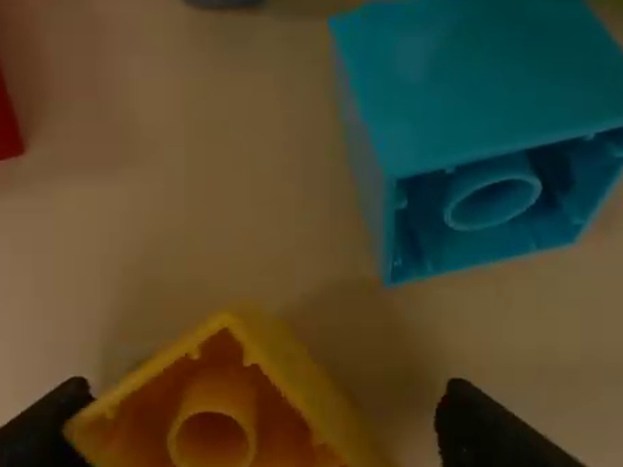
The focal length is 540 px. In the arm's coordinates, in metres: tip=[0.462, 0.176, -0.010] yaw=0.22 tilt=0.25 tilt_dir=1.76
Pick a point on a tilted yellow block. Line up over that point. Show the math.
Tilted yellow block: at (286, 423)
Spot straight below the gripper: (265, 409)
Error right in the picture ≈ 0.004 m
Error up in the picture ≈ 0.002 m
Picture right, in the arm's axes = (cos(yaw), sin(yaw)) = (cos(0.22), sin(0.22)) = (0.976, 0.218)
Picture up, in the arm's axes = (-sin(yaw), cos(yaw)) = (-0.218, 0.976)
Move = error right * picture right + error up * picture up = 0.004 * (0.976, 0.218) + 0.002 * (-0.218, 0.976) = (0.003, 0.003) m
New position = tip + move = (0.462, 0.176) + (0.003, 0.003) = (0.465, 0.179) m
Distance to move = sqrt(0.003^2 + 0.003^2) = 0.004 m
Lined up to begin with (within 0.02 m)? 0.004 < 0.02, so yes
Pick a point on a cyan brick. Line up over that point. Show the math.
Cyan brick: at (486, 73)
Spot straight below the gripper: (265, 409)
Error right in the picture ≈ 0.028 m
Error up in the picture ≈ 0.057 m
Picture right, in the arm's axes = (cos(yaw), sin(yaw)) = (cos(0.22), sin(0.22)) = (0.976, 0.218)
Picture up, in the arm's axes = (-sin(yaw), cos(yaw)) = (-0.218, 0.976)
Move = error right * picture right + error up * picture up = 0.028 * (0.976, 0.218) + 0.057 * (-0.218, 0.976) = (0.015, 0.062) m
New position = tip + move = (0.462, 0.176) + (0.015, 0.062) = (0.477, 0.238) m
Distance to move = sqrt(0.015^2 + 0.062^2) = 0.064 m
Lined up to begin with (within 0.02 m)? 0.064 >= 0.02, so no
